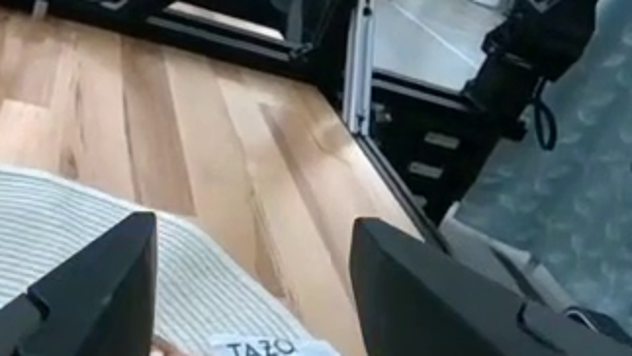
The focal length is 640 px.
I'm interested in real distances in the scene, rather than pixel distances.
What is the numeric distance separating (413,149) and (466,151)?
72mm

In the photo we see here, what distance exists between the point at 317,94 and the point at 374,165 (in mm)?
147

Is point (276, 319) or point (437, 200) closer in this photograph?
point (276, 319)

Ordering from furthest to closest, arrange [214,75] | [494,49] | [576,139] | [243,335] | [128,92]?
[576,139], [494,49], [214,75], [128,92], [243,335]

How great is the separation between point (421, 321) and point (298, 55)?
63.8 centimetres

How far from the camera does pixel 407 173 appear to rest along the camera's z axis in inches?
31.96

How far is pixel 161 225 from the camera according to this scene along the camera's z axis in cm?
36.6

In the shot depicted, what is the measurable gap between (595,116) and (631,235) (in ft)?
1.497

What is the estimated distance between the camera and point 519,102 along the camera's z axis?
81.8 cm

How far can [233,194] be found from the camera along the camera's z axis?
1.444ft

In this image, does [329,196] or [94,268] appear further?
[329,196]

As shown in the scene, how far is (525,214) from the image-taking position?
2815 millimetres

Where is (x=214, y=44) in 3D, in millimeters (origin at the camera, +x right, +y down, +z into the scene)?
(-110, -144, 666)

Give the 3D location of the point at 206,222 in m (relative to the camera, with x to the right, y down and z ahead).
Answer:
(-0.070, 0.028, 0.396)

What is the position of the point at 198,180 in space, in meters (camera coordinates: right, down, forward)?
(-0.082, 0.002, 0.436)

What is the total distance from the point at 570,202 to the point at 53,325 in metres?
2.770

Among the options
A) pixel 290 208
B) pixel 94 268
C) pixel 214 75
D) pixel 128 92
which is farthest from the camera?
pixel 214 75

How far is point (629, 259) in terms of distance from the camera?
7.947 ft

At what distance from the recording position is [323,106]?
0.673m

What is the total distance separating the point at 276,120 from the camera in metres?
0.588

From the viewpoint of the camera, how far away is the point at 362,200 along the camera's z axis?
516mm

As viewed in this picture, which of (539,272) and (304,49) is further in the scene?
(539,272)

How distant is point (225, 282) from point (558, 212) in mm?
2554
